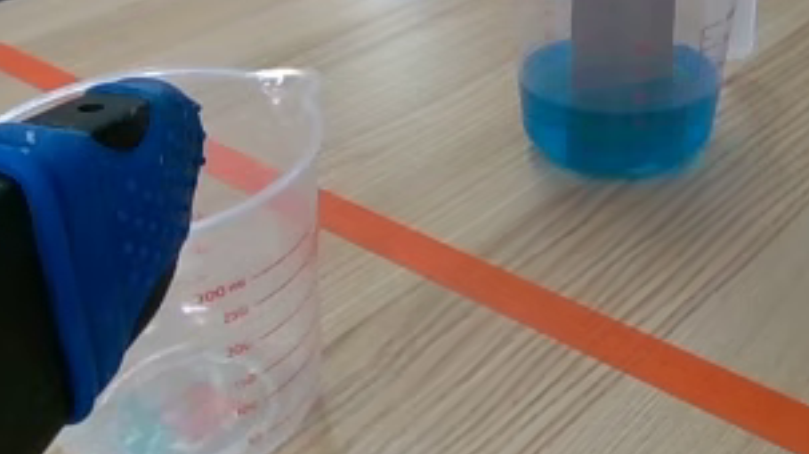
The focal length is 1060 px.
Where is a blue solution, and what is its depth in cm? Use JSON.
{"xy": [644, 126], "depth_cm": 39.0}
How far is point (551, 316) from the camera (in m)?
0.33
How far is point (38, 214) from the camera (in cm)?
9.7
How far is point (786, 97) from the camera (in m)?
0.47
